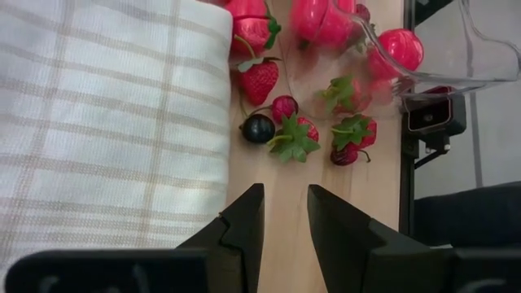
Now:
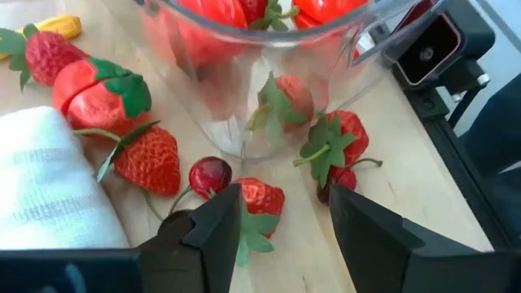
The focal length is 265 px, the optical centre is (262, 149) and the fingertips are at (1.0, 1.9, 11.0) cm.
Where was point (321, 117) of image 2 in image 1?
[357, 114]
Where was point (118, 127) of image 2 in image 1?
[256, 48]
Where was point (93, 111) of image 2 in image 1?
[252, 31]
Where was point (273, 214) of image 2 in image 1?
[316, 143]
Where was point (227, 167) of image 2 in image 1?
[296, 108]
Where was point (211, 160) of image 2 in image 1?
[291, 99]
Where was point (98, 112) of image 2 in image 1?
[254, 34]
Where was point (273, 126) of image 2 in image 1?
[332, 102]
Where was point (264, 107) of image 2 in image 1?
[333, 89]
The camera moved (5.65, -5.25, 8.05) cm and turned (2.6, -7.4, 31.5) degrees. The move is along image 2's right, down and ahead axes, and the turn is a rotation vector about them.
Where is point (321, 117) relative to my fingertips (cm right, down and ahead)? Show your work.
In image 1: (357, 114)
Lens distortion: small
Corrected for the turn = (357, 114) rotated by (-2.6, 7.4, -31.5) degrees = (364, 69)
Disparity in y = 69 - 117 = -48 px
Pixels from centre = 69 - 149 = -80 px
Depth = (focal length · move down - pixels from centre · move ahead) / disparity = (265 · (-5.25) - (-80) · 8.05) / (-48) = (-1391.25 - (-644)) / (-48) = -747.25 / (-48) = 15.6 cm
Right of the camera = (x - centre x) · depth / focal length = (321 - 262) · 15.6 / 265 = 3.5 cm
Down from the camera = (y - centre y) · depth / focal length = (117 - 149) · 15.6 / 265 = -1.9 cm
From the fingertips = (right, down, depth) - fingertips = (3.5, -1.9, 15.6) - (1.0, 1.9, 11.0) = (2.5, -3.8, 4.6) cm
Between the fingers? no
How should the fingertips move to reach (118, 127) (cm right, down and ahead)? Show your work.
In image 1: (256, 48)
Lens distortion: small
Corrected for the turn = (256, 48) rotated by (-2.6, 7.4, -31.5) degrees = (241, 70)
Disparity in x = 241 - 118 = 123 px
Pixels from centre = 241 - 262 = -21 px
Depth = (focal length · move right - pixels from centre · move ahead) / disparity = (265 · 5.65 - (-21) · 8.05) / 123 = (1497.25 - (-169.05)) / 123 = 1666.3 / 123 = 13.5 cm
Right of the camera = (x - centre x) · depth / focal length = (118 - 262) · 13.5 / 265 = -7.3 cm
Down from the camera = (y - centre y) · depth / focal length = (127 - 149) · 13.5 / 265 = -1.1 cm
From the fingertips = (right, down, depth) - fingertips = (-7.3, -1.1, 13.5) - (1.0, 1.9, 11.0) = (-8.3, -3.0, 2.5) cm
Between the fingers? no
